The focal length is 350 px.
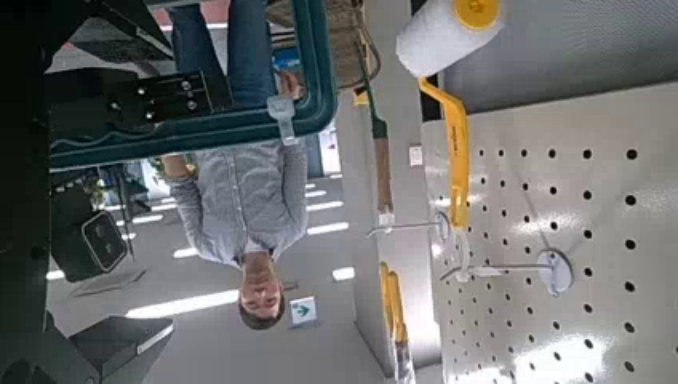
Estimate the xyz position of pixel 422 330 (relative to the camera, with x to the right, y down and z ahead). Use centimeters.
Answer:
(54.3, 89.4, 229.9)

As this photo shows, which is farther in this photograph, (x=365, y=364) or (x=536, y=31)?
(x=365, y=364)

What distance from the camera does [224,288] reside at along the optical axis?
3364 mm

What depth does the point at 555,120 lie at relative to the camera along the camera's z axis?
258 millimetres

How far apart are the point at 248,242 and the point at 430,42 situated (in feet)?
4.167

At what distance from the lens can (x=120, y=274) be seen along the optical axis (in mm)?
3645

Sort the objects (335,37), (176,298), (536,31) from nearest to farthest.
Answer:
(536,31) → (335,37) → (176,298)

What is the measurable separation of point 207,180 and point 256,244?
1.032 ft

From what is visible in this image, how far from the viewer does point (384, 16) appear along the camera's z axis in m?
1.897

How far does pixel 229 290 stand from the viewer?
3350mm

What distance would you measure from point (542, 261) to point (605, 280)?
5.2 cm

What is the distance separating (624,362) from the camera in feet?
0.769

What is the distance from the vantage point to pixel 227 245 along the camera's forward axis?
137.7 cm

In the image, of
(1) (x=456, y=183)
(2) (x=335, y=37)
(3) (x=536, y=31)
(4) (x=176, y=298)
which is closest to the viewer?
(1) (x=456, y=183)

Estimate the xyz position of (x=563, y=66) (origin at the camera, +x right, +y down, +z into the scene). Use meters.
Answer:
(0.179, -0.105, 0.277)

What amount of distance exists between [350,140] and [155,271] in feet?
8.280

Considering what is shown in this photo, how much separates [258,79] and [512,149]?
1085 mm

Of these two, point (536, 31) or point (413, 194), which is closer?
point (536, 31)

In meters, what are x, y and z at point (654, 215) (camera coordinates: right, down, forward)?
(0.184, 0.011, 0.202)

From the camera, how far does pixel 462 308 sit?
1.414ft

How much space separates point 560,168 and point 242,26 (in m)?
1.194

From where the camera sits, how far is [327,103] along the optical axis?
117 mm

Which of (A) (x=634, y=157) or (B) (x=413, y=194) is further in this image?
(B) (x=413, y=194)
